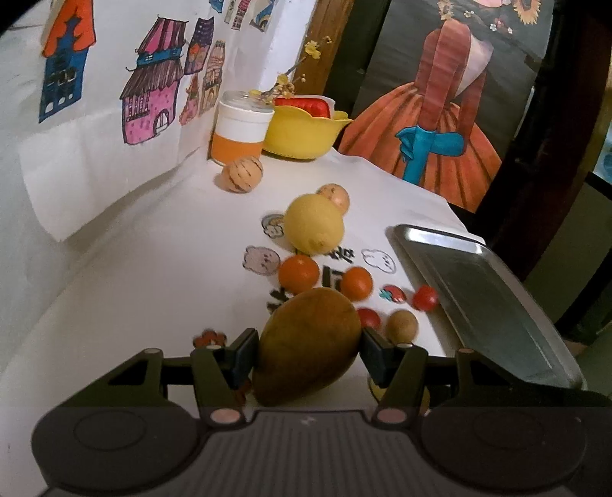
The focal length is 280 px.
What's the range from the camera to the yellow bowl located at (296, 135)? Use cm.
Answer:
Depth: 43 centimetres.
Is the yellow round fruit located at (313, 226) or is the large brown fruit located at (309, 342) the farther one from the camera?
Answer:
The yellow round fruit.
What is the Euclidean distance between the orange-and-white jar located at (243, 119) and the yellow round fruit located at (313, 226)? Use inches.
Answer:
Best guess: 9 inches.
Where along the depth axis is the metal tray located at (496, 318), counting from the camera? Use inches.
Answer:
About 11 inches from the camera.
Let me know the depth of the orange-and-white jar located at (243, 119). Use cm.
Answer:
About 35 centimetres from the camera.
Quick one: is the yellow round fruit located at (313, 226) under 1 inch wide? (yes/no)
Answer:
no
